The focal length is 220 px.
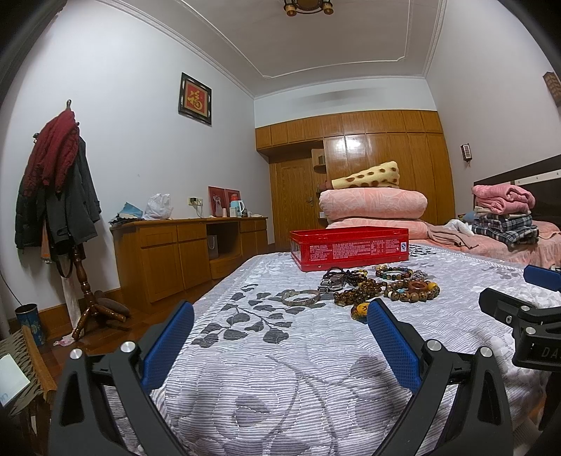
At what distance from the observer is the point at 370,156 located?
10.675ft

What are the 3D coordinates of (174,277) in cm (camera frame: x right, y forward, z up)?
(-86.6, 159.3, -31.8)

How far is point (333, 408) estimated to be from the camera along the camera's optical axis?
0.284ft

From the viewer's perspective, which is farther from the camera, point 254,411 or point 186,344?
point 186,344

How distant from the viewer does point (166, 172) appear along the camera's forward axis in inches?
79.55

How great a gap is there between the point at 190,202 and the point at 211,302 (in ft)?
7.89

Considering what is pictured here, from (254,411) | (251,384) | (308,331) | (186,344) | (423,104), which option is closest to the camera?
(254,411)

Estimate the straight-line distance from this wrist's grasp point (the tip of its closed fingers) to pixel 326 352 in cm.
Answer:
5.9

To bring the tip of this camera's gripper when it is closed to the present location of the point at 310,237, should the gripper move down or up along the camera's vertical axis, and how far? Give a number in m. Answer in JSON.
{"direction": "up", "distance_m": 0.038}

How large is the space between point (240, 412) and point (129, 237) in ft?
5.55

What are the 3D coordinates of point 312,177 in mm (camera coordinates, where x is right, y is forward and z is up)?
(617, 4084, 1211)

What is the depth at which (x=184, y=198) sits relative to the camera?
2303 mm

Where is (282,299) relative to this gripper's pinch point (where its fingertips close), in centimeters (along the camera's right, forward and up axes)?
(0.2, 13.4, -4.1)

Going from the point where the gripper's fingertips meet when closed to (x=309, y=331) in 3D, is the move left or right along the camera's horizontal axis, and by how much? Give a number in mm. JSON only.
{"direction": "right", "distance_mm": 26}

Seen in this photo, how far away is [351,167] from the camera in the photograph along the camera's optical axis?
3.39 m

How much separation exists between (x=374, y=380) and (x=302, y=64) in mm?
4163

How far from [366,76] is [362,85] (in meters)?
0.23

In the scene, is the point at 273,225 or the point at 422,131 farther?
the point at 273,225

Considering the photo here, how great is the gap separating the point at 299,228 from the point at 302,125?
203.6 centimetres

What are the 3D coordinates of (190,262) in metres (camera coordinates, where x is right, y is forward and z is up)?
(-0.789, 1.764, -0.208)

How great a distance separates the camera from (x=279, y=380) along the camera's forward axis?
0.11m

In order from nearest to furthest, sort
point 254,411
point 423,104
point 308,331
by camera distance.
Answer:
1. point 254,411
2. point 308,331
3. point 423,104

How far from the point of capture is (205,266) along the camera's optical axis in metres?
1.95

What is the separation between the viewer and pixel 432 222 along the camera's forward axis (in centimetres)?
297.0

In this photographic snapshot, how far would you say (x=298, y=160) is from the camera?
4.17 metres

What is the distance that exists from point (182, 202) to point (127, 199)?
73.6 centimetres

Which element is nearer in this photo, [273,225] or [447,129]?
[447,129]
